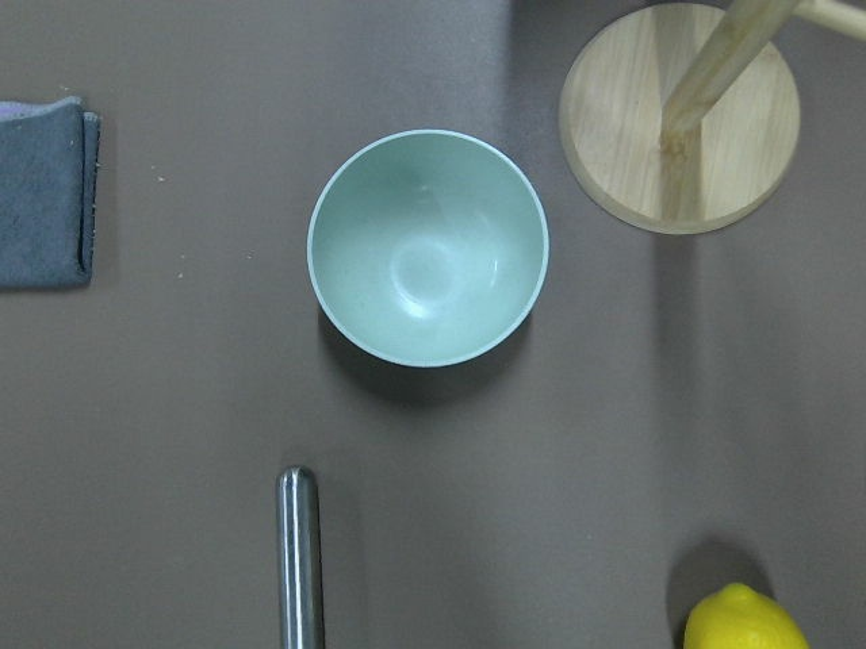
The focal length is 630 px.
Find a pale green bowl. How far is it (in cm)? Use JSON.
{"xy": [428, 244], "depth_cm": 39.8}
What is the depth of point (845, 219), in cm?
39.2
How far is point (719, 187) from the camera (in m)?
0.389
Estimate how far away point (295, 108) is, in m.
0.420
